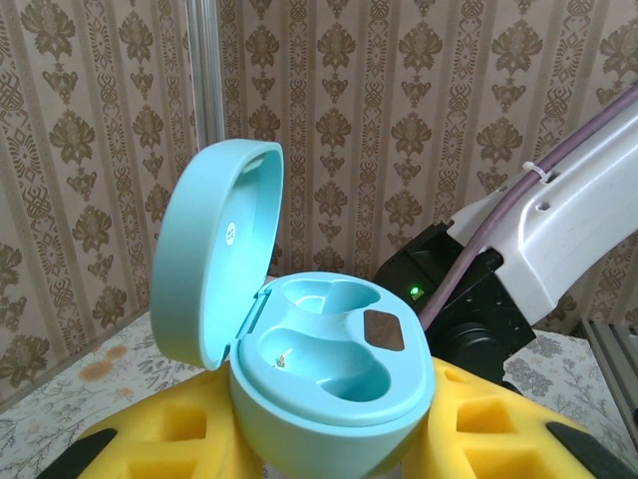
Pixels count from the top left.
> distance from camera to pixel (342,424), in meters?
Approximately 0.061 meters
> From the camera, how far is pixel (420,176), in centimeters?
Approximately 68.4 centimeters
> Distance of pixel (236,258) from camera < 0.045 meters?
No
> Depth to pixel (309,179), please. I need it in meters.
Approximately 0.761 meters
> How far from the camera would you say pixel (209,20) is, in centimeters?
Approximately 70.4 centimeters
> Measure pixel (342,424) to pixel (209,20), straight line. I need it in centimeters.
Approximately 80.1 centimeters
